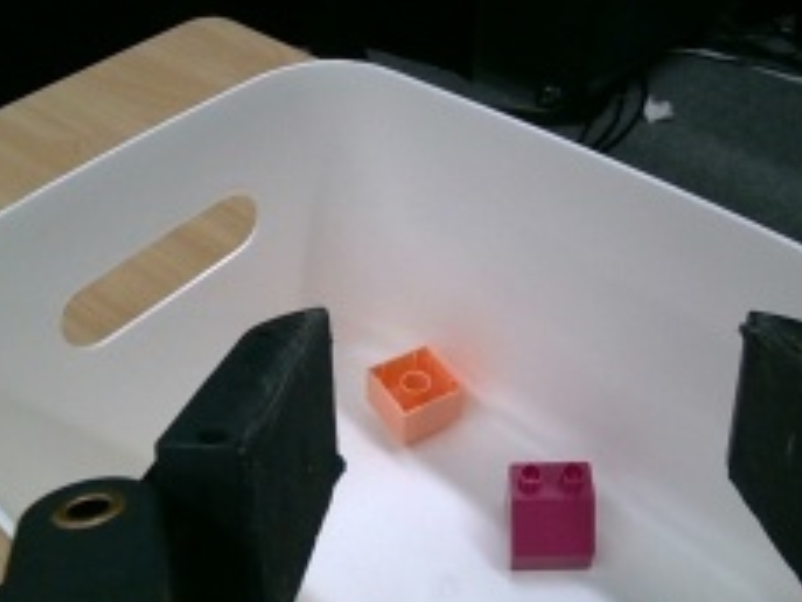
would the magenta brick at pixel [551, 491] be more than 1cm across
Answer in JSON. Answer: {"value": true}
